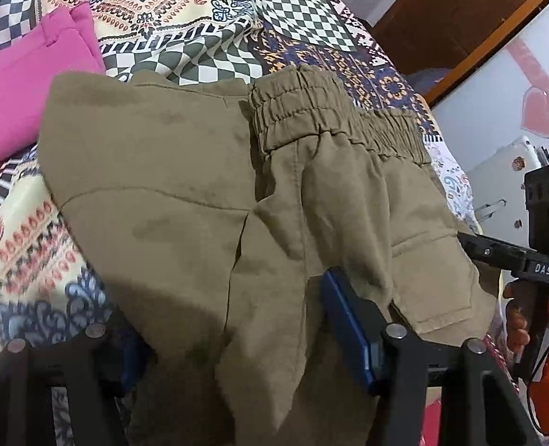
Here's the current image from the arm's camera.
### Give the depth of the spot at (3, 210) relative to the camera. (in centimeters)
The camera is 8.2 cm from the spot at (3, 210).

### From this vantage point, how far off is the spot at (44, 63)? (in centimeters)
The spot at (44, 63) sits about 14.0 cm away.

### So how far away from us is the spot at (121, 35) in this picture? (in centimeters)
The camera is 17.9 cm from the spot at (121, 35).

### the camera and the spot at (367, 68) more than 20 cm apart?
yes

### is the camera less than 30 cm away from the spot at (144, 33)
yes

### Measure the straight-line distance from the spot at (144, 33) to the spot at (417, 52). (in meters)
Close to 2.144 m.

